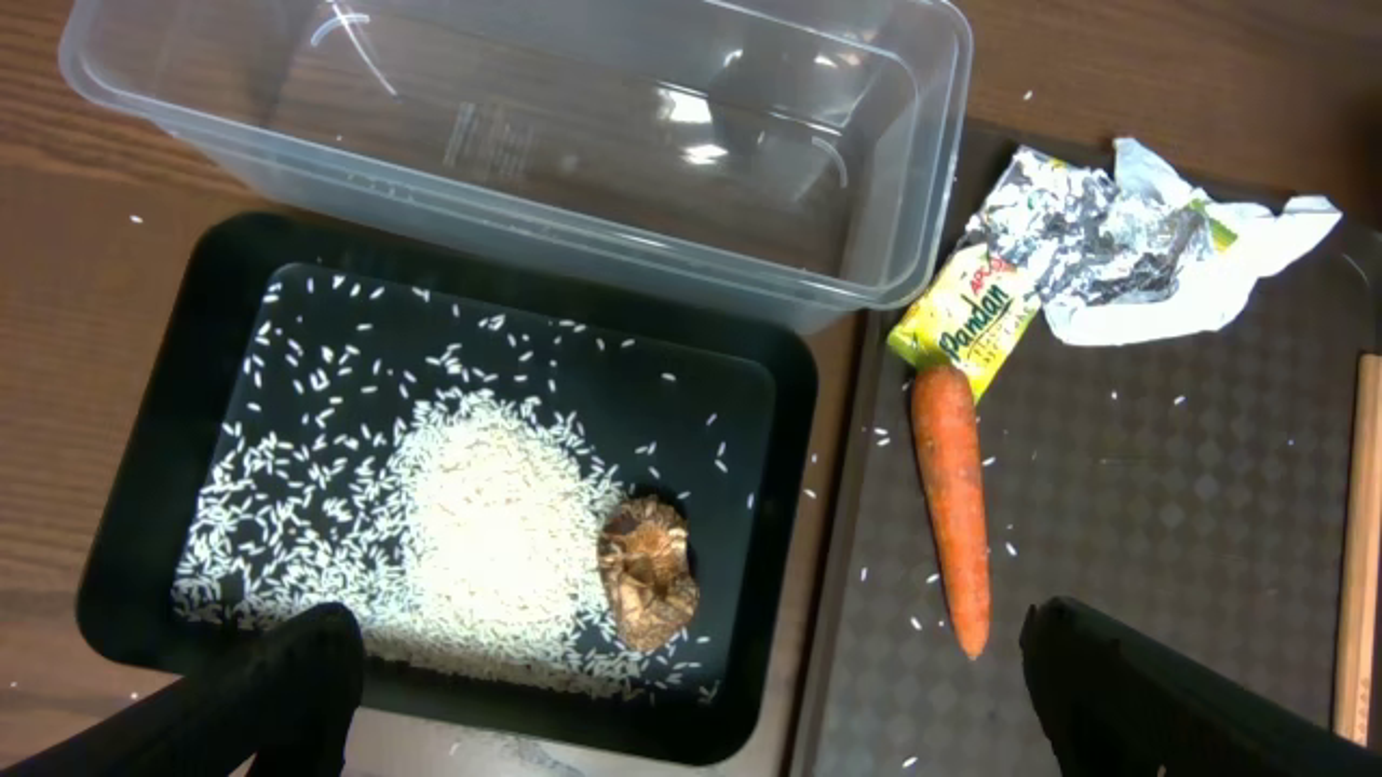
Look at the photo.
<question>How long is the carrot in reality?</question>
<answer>134 millimeters</answer>
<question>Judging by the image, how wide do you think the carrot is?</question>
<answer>24 millimeters</answer>
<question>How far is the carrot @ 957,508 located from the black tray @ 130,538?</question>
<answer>351 millimeters</answer>
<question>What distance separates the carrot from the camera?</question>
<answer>320 millimeters</answer>
